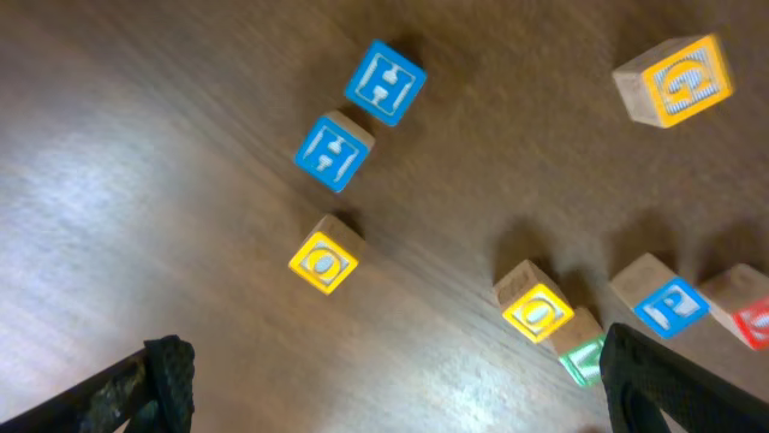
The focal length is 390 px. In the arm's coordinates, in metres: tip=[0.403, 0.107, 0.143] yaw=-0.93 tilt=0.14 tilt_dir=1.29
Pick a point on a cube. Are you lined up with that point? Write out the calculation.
Cube: at (674, 82)
Going straight down, the gripper lands at: (405, 189)
Offset right in the image ≈ 0.123 m
Offset up in the image ≈ 0.064 m
Image right, in the arm's axes = (cos(yaw), sin(yaw)) = (cos(-0.93), sin(-0.93)) = (0.598, -0.802)
Image up, in the arm's axes = (-sin(yaw), cos(yaw)) = (0.802, 0.598)
Move = offset right · image right + offset up · image up = 0.123 · (0.598, -0.802) + 0.064 · (0.802, 0.598) = (0.125, -0.060) m
Goal = tip + move = (0.403, 0.107) + (0.125, -0.060) = (0.528, 0.047) m
Length of the move = √(0.125² + (-0.060)²) = 0.139 m
Lined up (within 0.02 m)? 0.139 ≥ 0.02, so no
